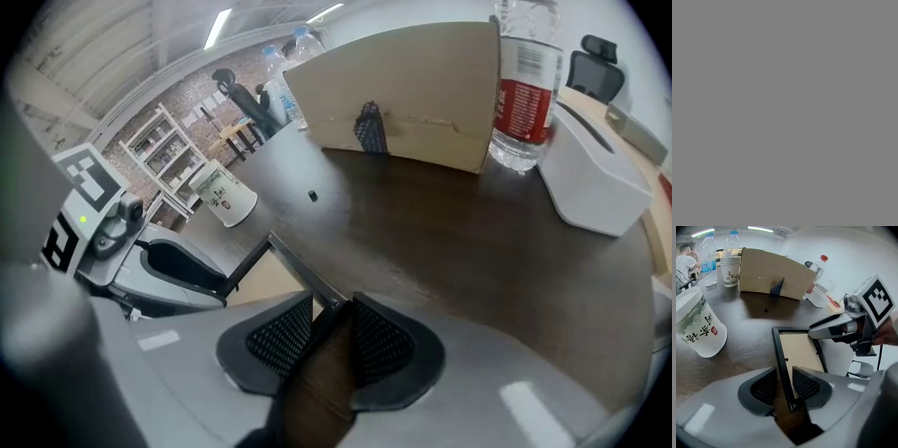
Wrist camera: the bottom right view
how far away is pixel (x=733, y=358) from the camera in this shot
A) 17.9 centimetres
B) 8.8 centimetres
C) 36.1 centimetres
Answer: B)
Which of pixel (x=729, y=347) or pixel (x=755, y=301) is the shorter distance from the camera?
A) pixel (x=729, y=347)
B) pixel (x=755, y=301)
Answer: A)
Find the distance between pixel (x=792, y=316) and the camera.
A) 27.7 centimetres
B) 14.0 centimetres
C) 19.7 centimetres
D) 10.0 centimetres
Answer: C)
How far is pixel (x=758, y=280) from where the picture was taken?
A) 9.2 centimetres
B) 5.6 centimetres
C) 15.3 centimetres
D) 3.4 centimetres
Answer: C)
What is the distance between the camera and pixel (x=821, y=297)?
A) 26.6 centimetres
B) 14.2 centimetres
Answer: A)
depth from camera for pixel (x=808, y=310)
A) 13.9 centimetres
B) 25.8 centimetres
Answer: B)
what's the real distance pixel (x=758, y=280) to pixel (x=729, y=347)
A) 42.2 centimetres
B) 9.6 centimetres
C) 88.3 centimetres
D) 20.1 centimetres
Answer: D)
